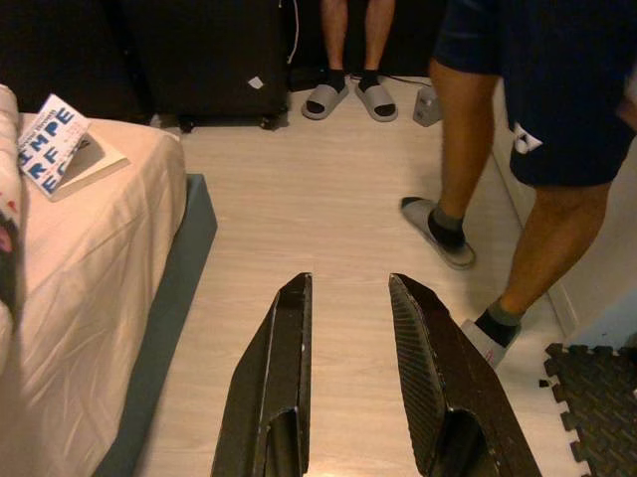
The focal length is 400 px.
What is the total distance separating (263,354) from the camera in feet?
0.257

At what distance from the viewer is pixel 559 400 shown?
0.836 metres

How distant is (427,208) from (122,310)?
0.805 meters

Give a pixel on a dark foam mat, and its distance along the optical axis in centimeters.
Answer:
(597, 389), 83.9 centimeters

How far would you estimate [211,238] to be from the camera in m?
1.128

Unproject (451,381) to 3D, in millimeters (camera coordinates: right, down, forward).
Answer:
(23, 25, 72)

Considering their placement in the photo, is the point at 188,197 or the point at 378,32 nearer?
the point at 188,197

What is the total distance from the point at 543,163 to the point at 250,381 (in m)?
0.611

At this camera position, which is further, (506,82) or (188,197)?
(188,197)

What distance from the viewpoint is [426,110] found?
1.478 m

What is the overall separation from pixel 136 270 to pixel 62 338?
18.6 cm

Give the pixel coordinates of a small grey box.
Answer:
(428, 104)

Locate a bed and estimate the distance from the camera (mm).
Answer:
(91, 258), 606 mm

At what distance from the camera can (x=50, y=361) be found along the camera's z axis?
515 mm

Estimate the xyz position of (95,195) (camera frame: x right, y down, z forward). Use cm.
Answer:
(-37.3, -6.7, 68.5)

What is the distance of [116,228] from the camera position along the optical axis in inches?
26.35

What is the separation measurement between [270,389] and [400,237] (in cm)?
111.1

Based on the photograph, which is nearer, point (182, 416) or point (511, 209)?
point (182, 416)

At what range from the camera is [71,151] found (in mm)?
697

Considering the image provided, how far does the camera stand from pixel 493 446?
62 mm
